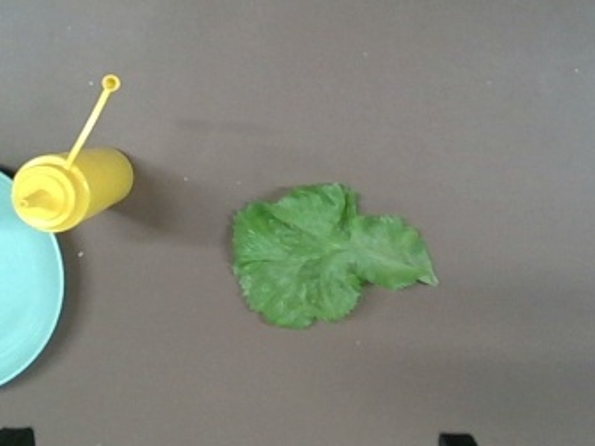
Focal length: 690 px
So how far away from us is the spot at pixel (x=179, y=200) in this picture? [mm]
Roughly 557 millimetres from the viewpoint.
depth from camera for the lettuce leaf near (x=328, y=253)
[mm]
The camera is 558 millimetres from the lettuce leaf near (x=328, y=253).
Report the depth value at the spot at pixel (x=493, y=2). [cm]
Looks like 54.2 centimetres.
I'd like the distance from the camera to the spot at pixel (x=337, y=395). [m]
0.585 metres.
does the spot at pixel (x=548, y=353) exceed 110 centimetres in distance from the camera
no
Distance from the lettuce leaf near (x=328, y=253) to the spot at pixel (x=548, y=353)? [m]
The distance is about 0.207 metres.
